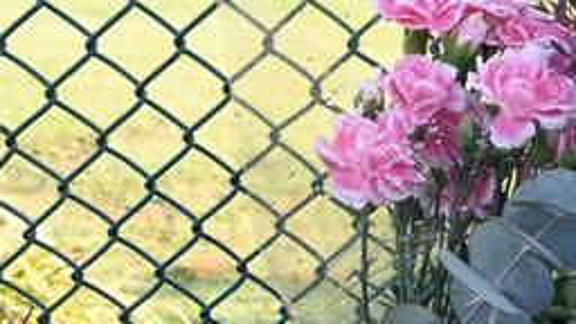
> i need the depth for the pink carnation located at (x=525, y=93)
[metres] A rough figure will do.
1.16 m.
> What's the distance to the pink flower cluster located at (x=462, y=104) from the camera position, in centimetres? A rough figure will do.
120 cm.
